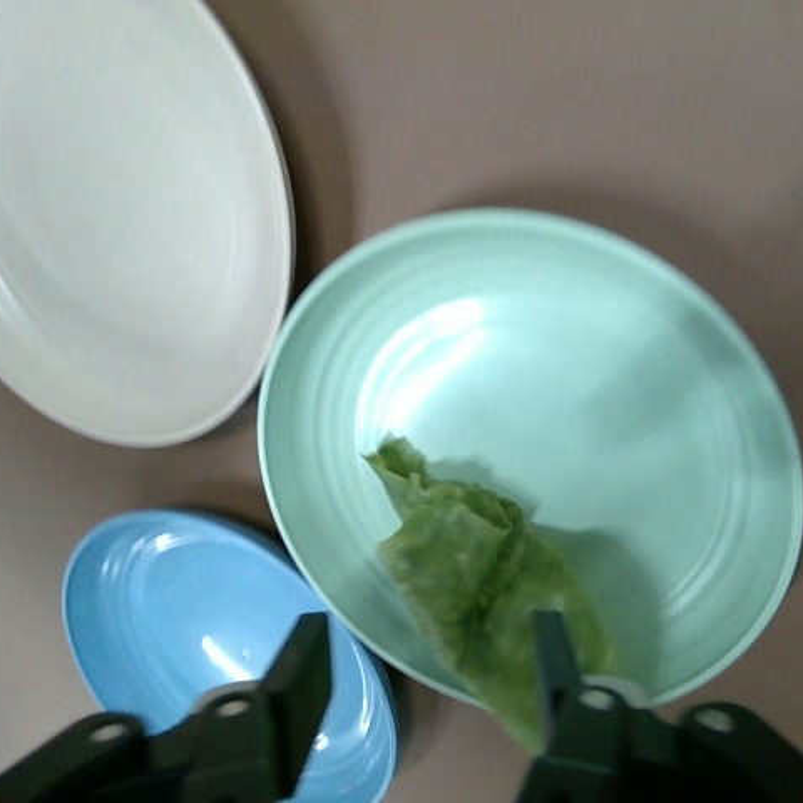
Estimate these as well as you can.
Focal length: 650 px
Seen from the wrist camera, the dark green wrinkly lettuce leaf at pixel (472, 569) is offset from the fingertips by 0.4 in right.
